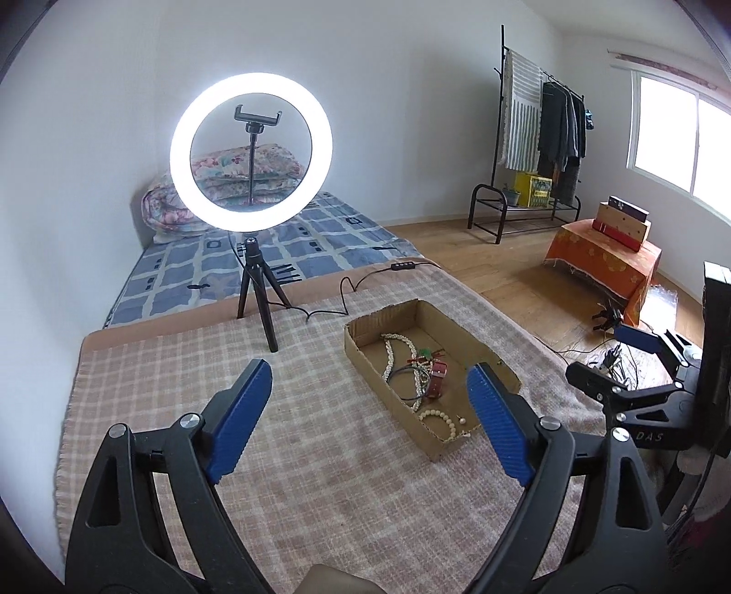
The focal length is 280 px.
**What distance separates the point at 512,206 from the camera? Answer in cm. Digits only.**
192.1

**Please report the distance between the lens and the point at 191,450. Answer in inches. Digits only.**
2.3

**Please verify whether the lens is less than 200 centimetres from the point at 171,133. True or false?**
true

